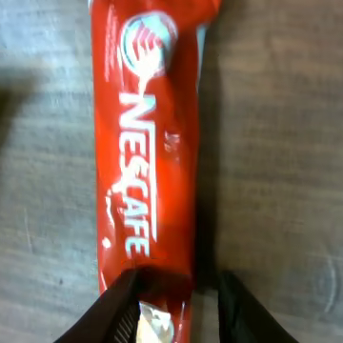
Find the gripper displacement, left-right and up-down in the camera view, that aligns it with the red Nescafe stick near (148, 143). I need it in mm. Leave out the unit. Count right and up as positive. (-7, +45)
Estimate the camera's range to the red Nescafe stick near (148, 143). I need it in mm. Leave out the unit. 78
